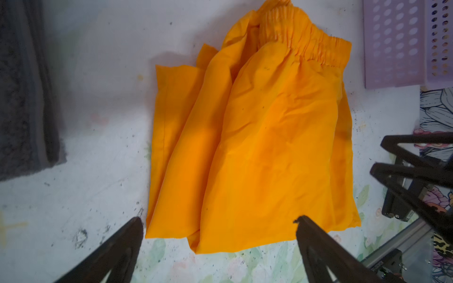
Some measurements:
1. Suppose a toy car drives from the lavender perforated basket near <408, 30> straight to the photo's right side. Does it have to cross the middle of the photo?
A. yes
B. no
B.
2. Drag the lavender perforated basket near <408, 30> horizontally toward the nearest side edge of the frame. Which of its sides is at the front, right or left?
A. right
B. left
A.
